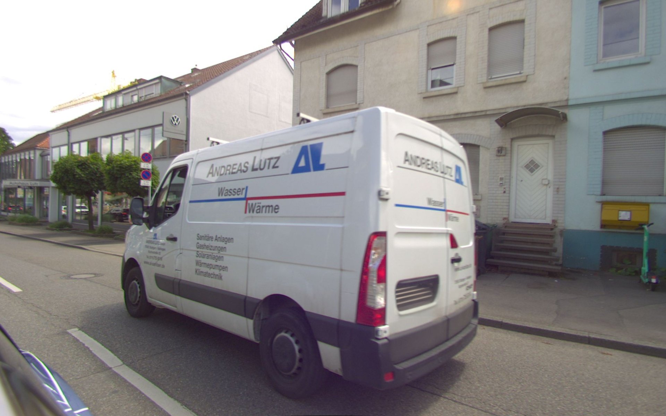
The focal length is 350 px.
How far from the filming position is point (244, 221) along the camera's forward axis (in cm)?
318

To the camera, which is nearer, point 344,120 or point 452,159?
point 452,159

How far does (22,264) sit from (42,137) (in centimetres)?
3526

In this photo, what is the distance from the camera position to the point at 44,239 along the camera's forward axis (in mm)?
15874

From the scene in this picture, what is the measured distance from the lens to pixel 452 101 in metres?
2.05

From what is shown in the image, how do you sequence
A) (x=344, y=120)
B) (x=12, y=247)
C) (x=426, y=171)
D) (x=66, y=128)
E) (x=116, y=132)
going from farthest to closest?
1. (x=66, y=128)
2. (x=116, y=132)
3. (x=12, y=247)
4. (x=344, y=120)
5. (x=426, y=171)

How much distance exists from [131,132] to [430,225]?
24.9 m

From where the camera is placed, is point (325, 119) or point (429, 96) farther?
point (325, 119)

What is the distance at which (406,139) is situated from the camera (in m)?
2.23

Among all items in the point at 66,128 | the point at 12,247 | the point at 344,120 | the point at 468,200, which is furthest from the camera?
the point at 66,128

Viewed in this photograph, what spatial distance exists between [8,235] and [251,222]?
2122 centimetres

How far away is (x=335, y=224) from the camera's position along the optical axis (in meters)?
2.53

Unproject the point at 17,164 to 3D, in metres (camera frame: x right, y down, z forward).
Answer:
(-31.83, -4.19, 35.45)

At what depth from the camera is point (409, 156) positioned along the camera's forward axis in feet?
7.15

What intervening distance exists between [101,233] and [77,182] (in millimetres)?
2756

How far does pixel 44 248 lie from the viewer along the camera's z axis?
12.8m

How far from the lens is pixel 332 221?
2.49 metres

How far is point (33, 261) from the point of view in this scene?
939 centimetres

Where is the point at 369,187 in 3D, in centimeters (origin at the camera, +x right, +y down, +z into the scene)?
(28, -13, 235)

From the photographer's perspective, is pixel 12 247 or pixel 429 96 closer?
pixel 429 96

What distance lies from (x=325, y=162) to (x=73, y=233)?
20536 millimetres

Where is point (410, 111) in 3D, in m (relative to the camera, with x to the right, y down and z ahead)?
(0.54, -0.60, 2.25)

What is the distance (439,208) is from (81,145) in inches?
1228
